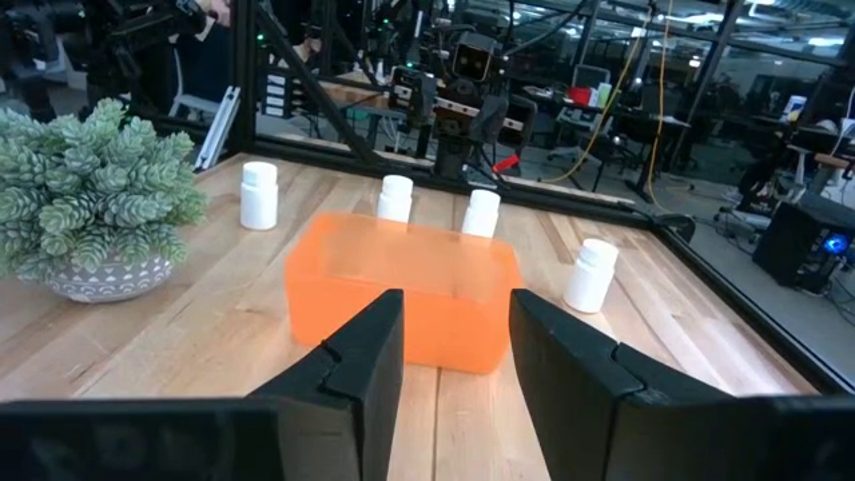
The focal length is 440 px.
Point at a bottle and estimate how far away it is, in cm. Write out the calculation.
Position in the image: (259, 189)
Edge pixels: (259, 162), (259, 229)
Apparent size = 229 - 162 = 67 px
True size ≈ 7.6 cm
Distance = focal length × true size / apparent size = 440 × 7.6 / 67 = 49.9 cm
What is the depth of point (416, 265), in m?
0.420
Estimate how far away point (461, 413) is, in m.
0.305
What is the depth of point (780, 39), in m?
3.658
